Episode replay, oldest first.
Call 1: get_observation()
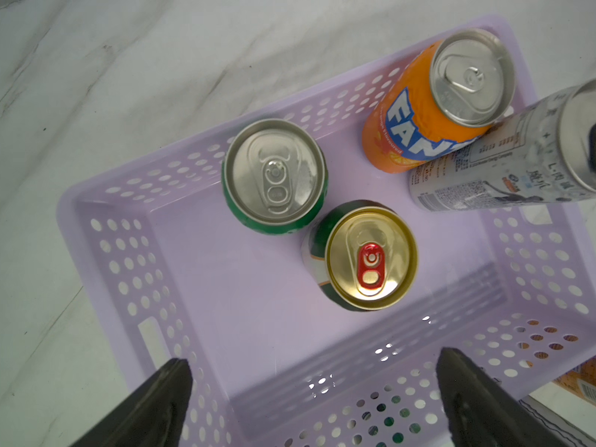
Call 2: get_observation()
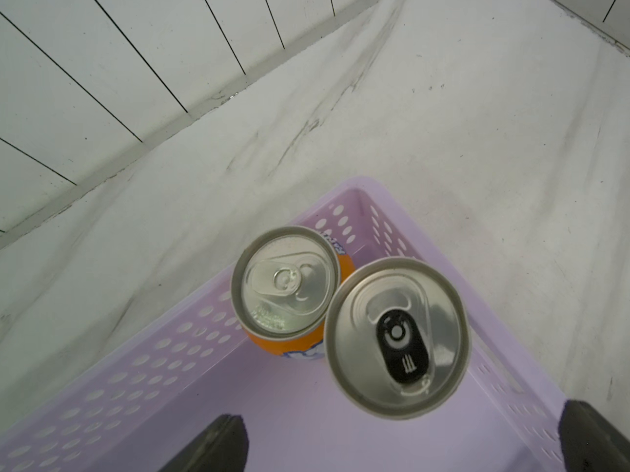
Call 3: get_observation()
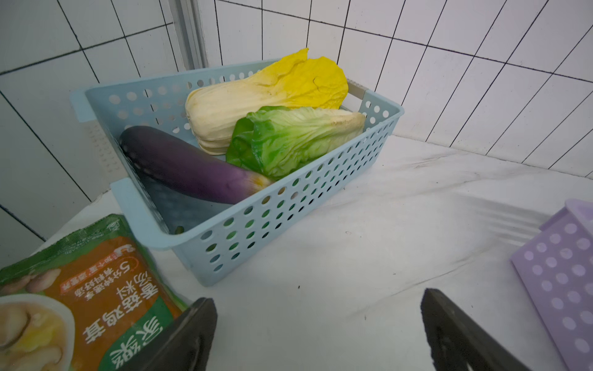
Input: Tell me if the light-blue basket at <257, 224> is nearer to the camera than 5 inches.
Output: no
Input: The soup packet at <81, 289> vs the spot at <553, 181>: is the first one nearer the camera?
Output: yes
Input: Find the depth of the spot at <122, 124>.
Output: approximately 8.7 inches
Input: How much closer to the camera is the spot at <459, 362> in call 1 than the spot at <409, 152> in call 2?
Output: 8.2 inches
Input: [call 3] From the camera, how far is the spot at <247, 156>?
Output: approximately 7.2 inches
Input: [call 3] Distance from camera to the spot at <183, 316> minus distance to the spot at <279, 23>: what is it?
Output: approximately -10.1 inches
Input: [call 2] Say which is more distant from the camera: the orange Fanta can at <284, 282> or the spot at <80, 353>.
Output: the spot at <80, 353>
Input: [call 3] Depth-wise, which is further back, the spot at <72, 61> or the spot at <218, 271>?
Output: the spot at <72, 61>
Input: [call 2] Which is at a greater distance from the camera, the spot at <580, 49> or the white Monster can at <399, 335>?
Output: the spot at <580, 49>
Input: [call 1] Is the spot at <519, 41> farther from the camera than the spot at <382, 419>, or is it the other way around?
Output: the spot at <519, 41>
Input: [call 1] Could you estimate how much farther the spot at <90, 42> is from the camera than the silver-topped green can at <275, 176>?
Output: approximately 4.0 inches
